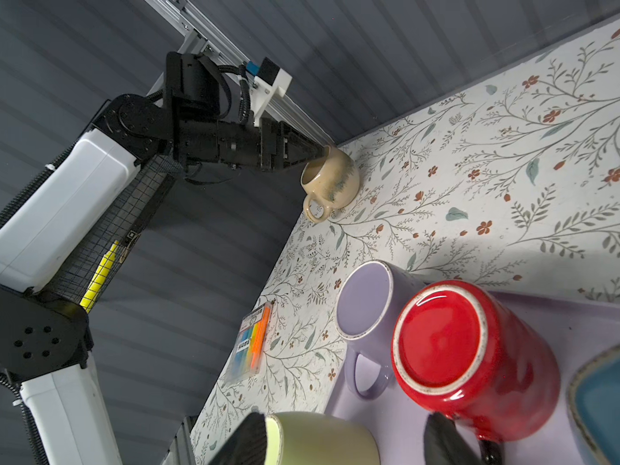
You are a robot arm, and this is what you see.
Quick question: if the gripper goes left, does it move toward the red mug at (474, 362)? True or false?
false
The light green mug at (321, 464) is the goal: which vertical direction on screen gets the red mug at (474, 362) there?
down
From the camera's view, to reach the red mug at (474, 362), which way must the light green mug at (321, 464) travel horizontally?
right
